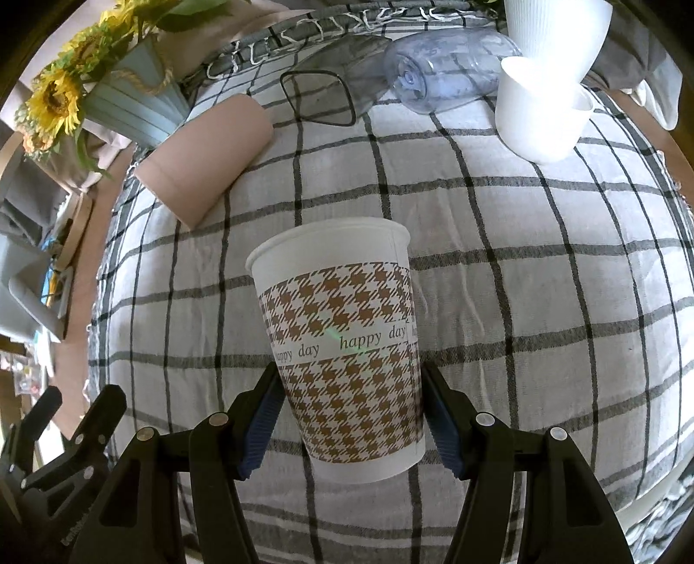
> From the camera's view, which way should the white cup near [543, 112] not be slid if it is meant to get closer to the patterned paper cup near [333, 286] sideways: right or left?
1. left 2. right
2. right
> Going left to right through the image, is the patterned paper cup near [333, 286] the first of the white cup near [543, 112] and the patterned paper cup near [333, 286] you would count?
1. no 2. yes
2. yes
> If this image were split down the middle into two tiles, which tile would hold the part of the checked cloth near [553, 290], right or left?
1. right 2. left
1. right
